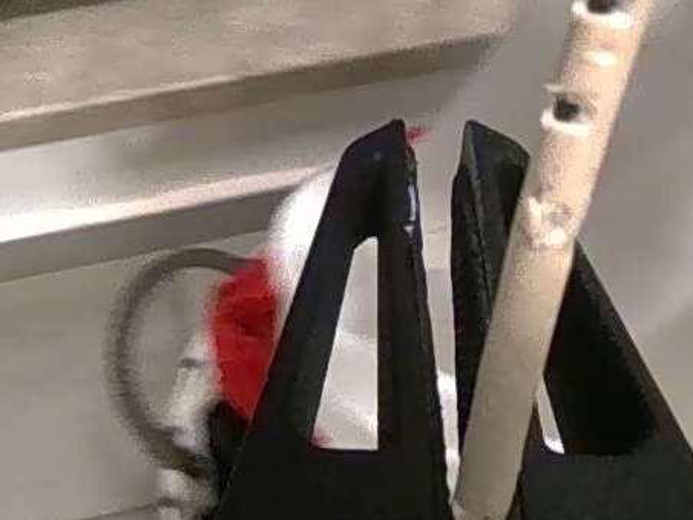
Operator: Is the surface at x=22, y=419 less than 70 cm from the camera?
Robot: Nope.
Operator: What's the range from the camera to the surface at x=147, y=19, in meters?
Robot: 0.765
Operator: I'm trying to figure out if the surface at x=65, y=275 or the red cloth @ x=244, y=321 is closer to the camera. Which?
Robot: red cloth @ x=244, y=321
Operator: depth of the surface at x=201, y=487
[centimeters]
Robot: 58.2
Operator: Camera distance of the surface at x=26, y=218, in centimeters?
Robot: 90.5
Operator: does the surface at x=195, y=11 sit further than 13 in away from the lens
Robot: Yep.
